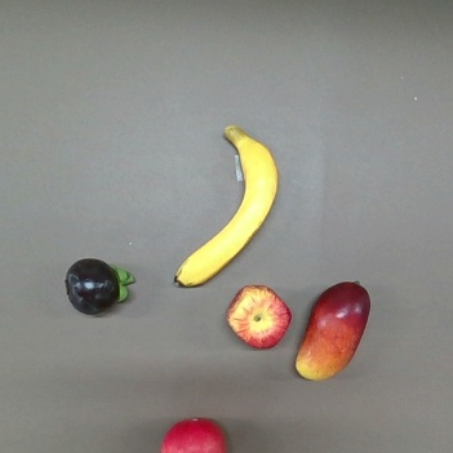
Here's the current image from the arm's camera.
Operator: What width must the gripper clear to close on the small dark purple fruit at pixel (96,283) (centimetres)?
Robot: Approximately 6.7 centimetres
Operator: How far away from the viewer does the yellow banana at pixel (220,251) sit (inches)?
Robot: Approximately 22.0 inches
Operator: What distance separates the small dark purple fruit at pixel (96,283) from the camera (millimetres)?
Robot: Approximately 544 millimetres
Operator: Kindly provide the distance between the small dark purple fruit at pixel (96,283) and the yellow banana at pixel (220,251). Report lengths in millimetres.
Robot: Approximately 140 millimetres
